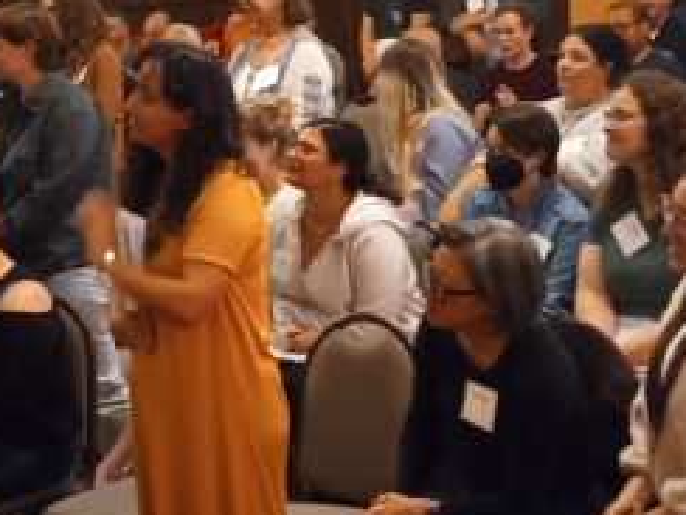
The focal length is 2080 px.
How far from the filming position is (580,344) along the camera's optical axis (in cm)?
395

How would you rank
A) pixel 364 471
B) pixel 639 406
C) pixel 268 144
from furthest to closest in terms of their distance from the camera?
pixel 268 144, pixel 364 471, pixel 639 406

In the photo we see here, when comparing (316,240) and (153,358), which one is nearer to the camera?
(153,358)

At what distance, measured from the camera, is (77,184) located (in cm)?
561

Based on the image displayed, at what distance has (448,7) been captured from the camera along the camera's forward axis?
1220 cm

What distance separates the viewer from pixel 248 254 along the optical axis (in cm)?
400

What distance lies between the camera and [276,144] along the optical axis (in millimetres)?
5508

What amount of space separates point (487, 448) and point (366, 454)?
0.63 m

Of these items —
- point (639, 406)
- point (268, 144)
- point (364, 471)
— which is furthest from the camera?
point (268, 144)

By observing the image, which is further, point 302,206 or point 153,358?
point 302,206

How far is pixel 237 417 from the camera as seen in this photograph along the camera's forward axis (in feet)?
13.2

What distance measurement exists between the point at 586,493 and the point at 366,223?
1.30 meters

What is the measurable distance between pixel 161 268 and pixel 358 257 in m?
1.06

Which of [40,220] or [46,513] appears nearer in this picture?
[46,513]

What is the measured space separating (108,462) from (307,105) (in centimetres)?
222

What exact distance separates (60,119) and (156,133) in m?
1.70

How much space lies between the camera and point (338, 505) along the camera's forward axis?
14.8 ft

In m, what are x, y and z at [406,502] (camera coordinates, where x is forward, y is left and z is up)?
(3.89, -0.12, -0.46)

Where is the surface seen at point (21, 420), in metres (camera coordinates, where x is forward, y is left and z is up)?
(4.81, 0.75, -0.38)

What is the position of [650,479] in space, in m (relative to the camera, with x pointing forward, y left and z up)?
(3.68, -0.54, -0.39)

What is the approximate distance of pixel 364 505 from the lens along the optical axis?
449cm

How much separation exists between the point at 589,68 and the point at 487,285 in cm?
229

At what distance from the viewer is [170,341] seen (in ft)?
13.3
